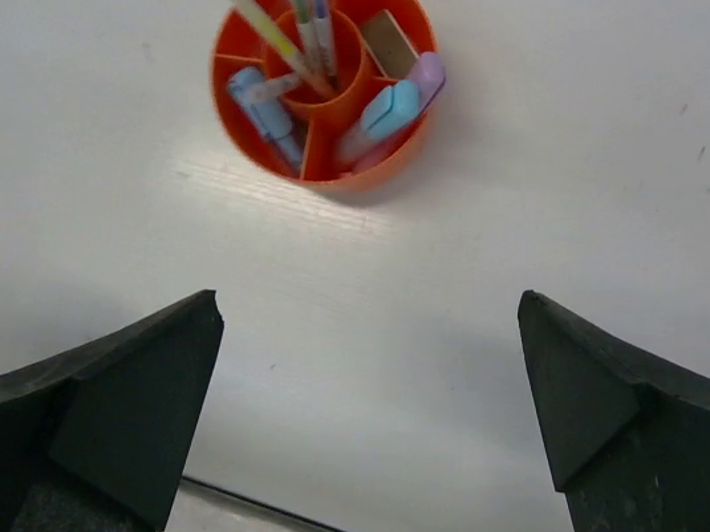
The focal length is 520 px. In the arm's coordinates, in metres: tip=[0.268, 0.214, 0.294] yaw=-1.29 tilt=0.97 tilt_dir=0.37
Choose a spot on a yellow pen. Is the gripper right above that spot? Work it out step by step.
Yellow pen: at (246, 5)
Spot straight below the gripper: (427, 293)
Error right in the picture ≈ -0.084 m
Error up in the picture ≈ 0.150 m
Picture right, in the arm's axes = (cos(yaw), sin(yaw)) = (cos(-1.29), sin(-1.29)) = (0.277, -0.961)
Picture up, in the arm's axes = (-sin(yaw), cos(yaw)) = (0.961, 0.277)
Move = error right × picture right + error up × picture up = -0.084 × (0.277, -0.961) + 0.150 × (0.961, 0.277) = (0.121, 0.122) m
Goal = tip + move = (0.268, 0.214) + (0.121, 0.122) = (0.389, 0.336) m
Distance to move = √(0.121² + 0.122²) = 0.172 m
Lined up (within 0.02 m)? 0.172 ≥ 0.02, so no
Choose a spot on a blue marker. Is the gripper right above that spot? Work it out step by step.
Blue marker: at (272, 121)
Spot straight below the gripper: (427, 293)
Error right in the picture ≈ -0.098 m
Error up in the picture ≈ 0.115 m
Picture right, in the arm's axes = (cos(yaw), sin(yaw)) = (cos(-1.29), sin(-1.29)) = (0.277, -0.961)
Picture up, in the arm's axes = (-sin(yaw), cos(yaw)) = (0.961, 0.277)
Move = error right × picture right + error up × picture up = -0.098 × (0.277, -0.961) + 0.115 × (0.961, 0.277) = (0.083, 0.126) m
Goal = tip + move = (0.268, 0.214) + (0.083, 0.126) = (0.351, 0.340) m
Distance to move = √(0.083² + 0.126²) = 0.151 m
Lined up (within 0.02 m)? 0.151 ≥ 0.02, so no
